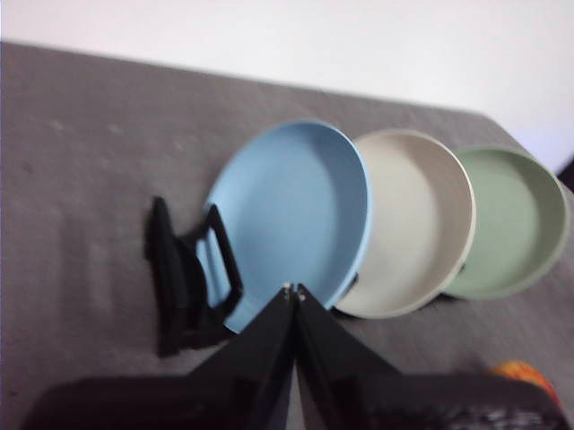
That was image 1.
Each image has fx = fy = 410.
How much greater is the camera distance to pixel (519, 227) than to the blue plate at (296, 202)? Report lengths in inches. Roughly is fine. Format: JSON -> {"estimate_in": 4}
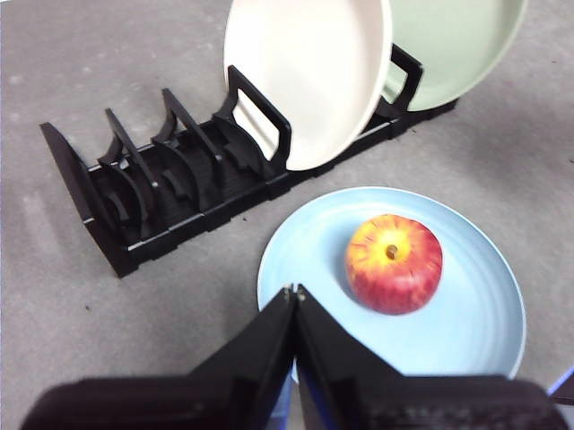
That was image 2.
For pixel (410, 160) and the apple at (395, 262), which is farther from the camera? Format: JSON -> {"estimate": "pixel (410, 160)"}
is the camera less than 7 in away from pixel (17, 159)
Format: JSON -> {"estimate": false}
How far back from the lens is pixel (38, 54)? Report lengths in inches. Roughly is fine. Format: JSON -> {"estimate_in": 21}
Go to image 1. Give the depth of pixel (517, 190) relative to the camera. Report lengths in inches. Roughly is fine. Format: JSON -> {"estimate_in": 20}
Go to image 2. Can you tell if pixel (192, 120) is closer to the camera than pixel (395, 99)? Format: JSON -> {"estimate": true}
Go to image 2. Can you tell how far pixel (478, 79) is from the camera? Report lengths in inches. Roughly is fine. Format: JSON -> {"estimate_in": 15}
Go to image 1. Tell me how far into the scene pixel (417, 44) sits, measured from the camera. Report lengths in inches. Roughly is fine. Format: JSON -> {"estimate_in": 35}
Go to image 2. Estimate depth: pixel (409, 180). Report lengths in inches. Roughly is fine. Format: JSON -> {"estimate_in": 16}
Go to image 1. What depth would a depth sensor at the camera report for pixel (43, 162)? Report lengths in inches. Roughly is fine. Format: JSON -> {"estimate_in": 18}
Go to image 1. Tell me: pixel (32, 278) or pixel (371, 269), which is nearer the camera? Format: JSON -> {"estimate": "pixel (32, 278)"}
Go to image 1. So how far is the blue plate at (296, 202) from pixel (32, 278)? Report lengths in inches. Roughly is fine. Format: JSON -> {"estimate_in": 10}
